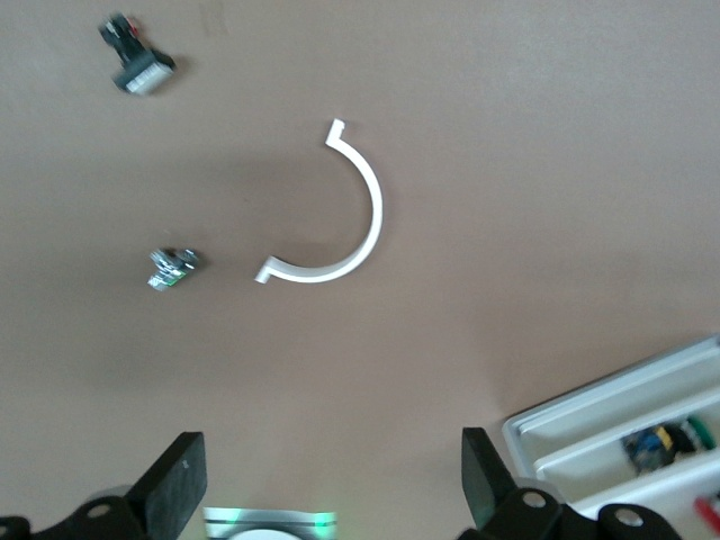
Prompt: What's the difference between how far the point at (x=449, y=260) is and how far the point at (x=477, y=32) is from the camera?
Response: It's 0.084m farther away.

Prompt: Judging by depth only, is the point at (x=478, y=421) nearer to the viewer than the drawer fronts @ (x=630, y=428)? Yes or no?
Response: No.

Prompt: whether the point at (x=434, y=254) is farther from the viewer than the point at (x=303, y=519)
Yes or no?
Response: No.

